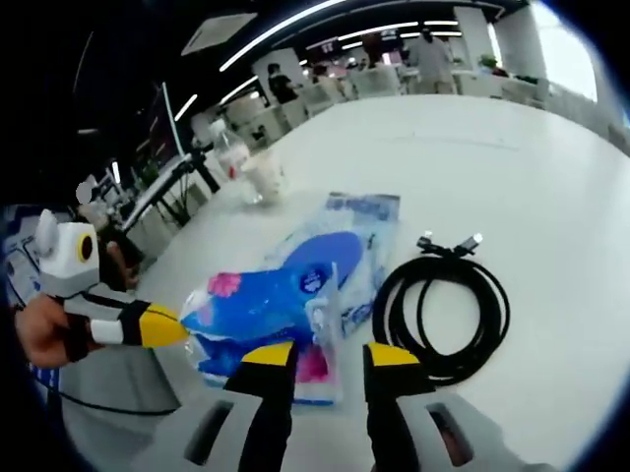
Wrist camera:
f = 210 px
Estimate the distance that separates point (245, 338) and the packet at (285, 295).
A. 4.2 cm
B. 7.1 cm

A

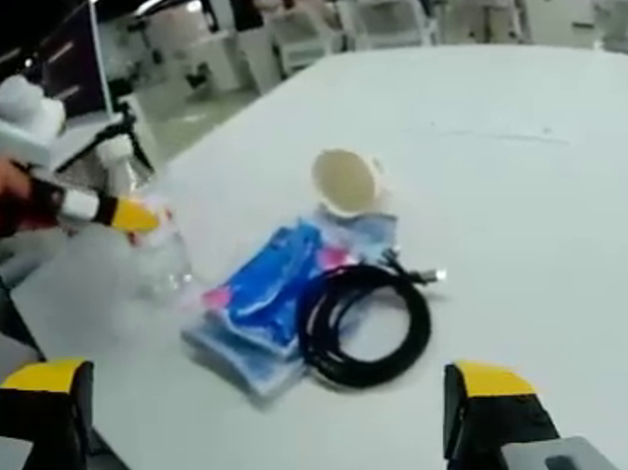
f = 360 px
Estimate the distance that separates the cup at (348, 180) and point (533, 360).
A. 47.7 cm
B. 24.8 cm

B

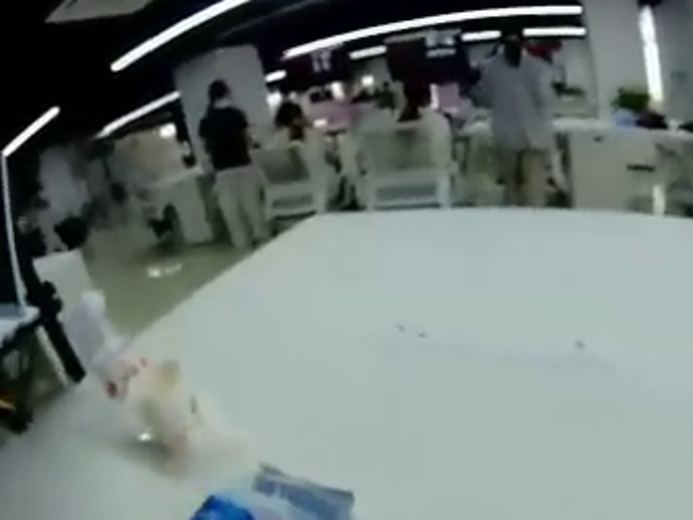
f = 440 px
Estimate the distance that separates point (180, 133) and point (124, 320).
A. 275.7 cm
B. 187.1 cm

A

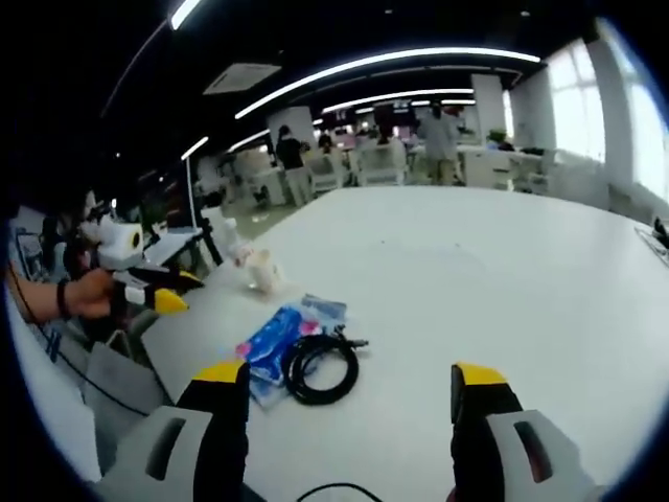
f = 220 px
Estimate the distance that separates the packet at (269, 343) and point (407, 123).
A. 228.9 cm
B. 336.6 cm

B

